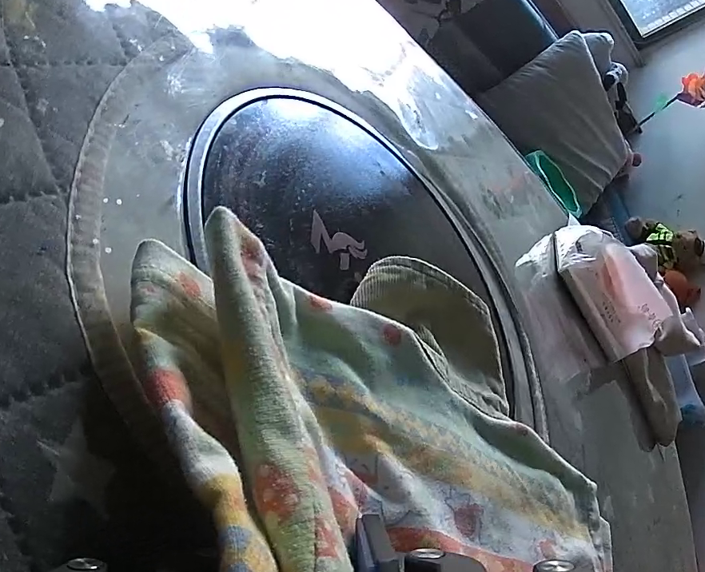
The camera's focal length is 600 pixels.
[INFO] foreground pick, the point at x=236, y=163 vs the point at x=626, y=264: the point at x=236, y=163
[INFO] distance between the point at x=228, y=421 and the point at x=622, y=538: 39.9 cm
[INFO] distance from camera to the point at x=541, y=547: 24.0 cm
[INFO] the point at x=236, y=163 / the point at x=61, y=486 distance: 15.6 cm
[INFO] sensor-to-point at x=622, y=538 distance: 40.3 cm
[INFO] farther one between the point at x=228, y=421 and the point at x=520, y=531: the point at x=520, y=531
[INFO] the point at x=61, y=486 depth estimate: 12.4 cm
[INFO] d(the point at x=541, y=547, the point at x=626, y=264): 37.1 cm
